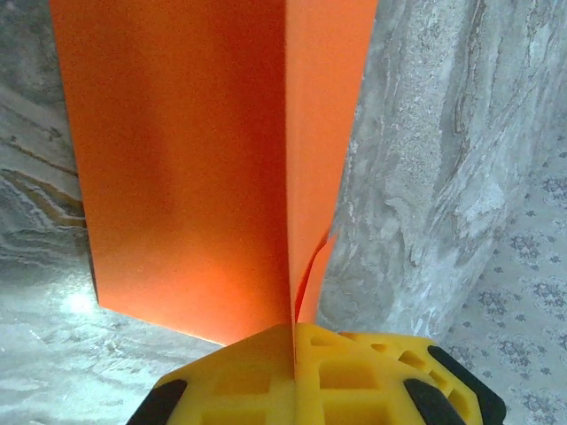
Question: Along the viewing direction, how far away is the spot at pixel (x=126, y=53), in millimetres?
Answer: 69 mm

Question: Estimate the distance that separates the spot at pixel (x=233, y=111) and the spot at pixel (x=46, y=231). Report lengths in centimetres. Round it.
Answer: 5 cm

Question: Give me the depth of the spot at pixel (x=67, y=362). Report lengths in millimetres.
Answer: 94 mm

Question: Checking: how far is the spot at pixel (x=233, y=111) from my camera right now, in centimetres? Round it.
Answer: 9 cm

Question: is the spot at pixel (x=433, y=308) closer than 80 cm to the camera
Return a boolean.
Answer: true

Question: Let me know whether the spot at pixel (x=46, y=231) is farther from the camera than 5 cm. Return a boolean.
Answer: true

